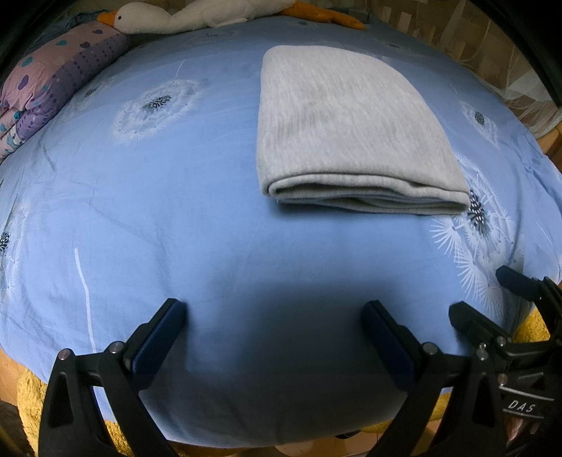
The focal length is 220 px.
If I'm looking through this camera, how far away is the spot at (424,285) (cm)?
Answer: 11.1 cm
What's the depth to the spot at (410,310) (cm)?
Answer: 10.6 cm
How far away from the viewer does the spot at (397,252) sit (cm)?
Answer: 12.1 cm
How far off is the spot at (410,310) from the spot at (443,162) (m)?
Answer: 0.107 m
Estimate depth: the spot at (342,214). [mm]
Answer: 132 mm
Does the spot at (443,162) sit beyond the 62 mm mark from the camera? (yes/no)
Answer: Yes
